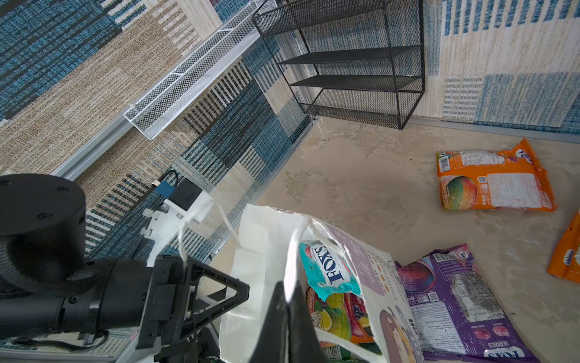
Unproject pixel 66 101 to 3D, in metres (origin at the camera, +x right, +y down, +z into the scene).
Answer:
(-0.436, -0.144, 0.403)

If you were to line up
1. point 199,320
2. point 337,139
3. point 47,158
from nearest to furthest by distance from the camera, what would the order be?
point 199,320, point 47,158, point 337,139

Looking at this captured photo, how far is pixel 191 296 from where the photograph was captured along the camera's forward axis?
197mm

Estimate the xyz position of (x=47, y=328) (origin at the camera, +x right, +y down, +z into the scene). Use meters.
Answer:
(-0.181, 0.105, 0.154)

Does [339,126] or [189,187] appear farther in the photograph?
[339,126]

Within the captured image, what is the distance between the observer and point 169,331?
175 millimetres

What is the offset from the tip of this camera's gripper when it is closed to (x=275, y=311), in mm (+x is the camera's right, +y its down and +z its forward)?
(-3, -6, -20)

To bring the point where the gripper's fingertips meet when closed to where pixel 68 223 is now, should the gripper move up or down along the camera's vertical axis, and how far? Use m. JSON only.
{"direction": "up", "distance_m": 0.023}

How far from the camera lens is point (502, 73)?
40.6 centimetres

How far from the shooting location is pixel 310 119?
0.876m

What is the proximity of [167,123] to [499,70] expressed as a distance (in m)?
0.689

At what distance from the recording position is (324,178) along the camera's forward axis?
23.79 inches

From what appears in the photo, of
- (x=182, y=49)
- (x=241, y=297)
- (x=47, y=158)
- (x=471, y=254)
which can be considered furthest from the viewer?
(x=182, y=49)

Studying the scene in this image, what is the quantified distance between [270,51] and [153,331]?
0.715 metres

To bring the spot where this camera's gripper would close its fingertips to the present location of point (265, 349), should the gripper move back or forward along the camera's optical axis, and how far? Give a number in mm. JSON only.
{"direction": "back", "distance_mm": 34}

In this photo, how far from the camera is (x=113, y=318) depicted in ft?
0.567

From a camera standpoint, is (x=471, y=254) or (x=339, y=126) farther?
(x=339, y=126)

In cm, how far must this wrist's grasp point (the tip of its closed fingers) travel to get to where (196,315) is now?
16.1

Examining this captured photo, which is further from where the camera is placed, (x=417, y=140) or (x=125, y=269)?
(x=417, y=140)

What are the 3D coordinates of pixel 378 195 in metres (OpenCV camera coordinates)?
(0.222, 0.038, 0.496)

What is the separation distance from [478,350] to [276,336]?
382mm

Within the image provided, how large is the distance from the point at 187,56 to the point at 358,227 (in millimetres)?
580

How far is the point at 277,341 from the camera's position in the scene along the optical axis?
0.062m

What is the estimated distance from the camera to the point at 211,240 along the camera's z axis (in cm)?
71.6

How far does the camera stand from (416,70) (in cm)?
46.9

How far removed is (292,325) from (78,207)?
0.172m

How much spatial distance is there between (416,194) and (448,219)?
0.241ft
